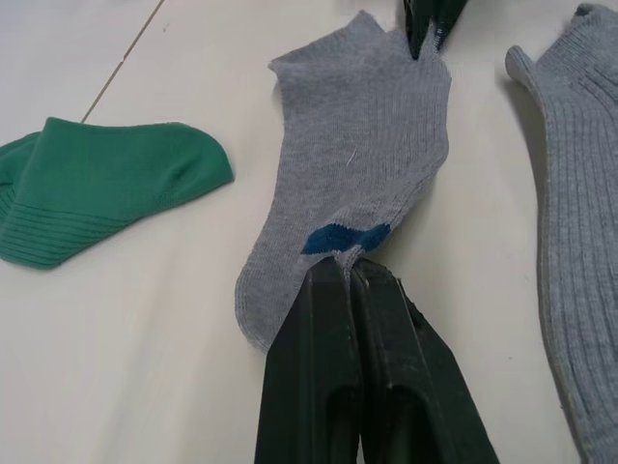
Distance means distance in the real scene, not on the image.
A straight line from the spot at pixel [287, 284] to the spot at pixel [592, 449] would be 0.095 m long.
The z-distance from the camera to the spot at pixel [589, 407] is 0.102 m.
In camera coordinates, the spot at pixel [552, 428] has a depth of 0.103 m.
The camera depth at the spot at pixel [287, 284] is 0.130 m.
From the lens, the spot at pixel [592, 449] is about 0.098 m away.
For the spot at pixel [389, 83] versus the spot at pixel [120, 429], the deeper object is the spot at pixel [389, 83].
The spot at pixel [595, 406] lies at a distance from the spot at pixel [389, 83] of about 0.144 m.
